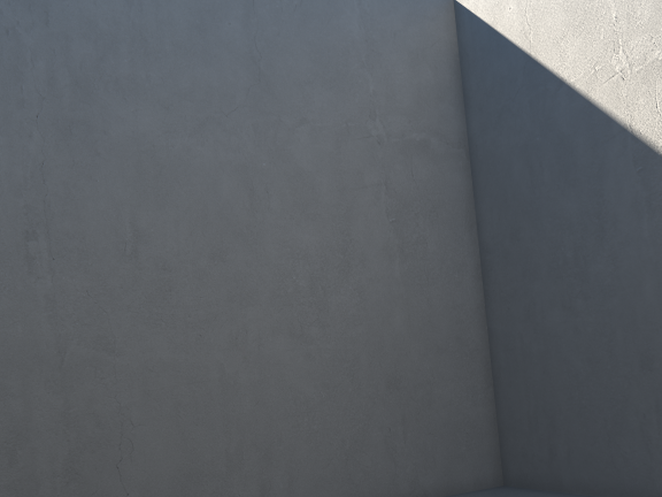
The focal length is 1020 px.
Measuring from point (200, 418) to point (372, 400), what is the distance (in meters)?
0.92

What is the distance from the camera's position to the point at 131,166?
16.1 ft

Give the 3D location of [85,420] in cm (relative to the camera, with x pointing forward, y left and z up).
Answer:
(464, 110, -78)

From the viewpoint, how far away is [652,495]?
4455 millimetres

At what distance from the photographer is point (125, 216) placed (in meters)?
4.85

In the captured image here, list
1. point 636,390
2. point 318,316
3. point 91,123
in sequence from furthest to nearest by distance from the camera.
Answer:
point 318,316 > point 91,123 > point 636,390

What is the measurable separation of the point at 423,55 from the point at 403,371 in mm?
1747

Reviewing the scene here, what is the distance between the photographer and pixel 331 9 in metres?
5.47

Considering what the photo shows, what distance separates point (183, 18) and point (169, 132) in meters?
0.58

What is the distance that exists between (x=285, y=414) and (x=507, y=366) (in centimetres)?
126

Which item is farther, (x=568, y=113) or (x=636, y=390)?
(x=568, y=113)

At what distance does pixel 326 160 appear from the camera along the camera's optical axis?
533 cm

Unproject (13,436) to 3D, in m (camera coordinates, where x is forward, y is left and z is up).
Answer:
(4.51, 1.38, -0.82)

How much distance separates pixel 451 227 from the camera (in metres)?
5.60

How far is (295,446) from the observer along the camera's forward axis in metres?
5.04

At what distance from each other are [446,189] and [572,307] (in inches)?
42.4

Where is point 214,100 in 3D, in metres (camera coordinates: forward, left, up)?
(5.12, 0.57, 0.72)

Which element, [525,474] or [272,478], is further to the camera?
[525,474]

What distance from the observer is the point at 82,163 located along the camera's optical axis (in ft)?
15.8

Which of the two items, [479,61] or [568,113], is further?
[479,61]

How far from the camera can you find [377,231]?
5.40 m

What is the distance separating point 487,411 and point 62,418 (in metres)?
2.27

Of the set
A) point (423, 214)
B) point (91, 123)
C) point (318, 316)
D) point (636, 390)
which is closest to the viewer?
point (636, 390)
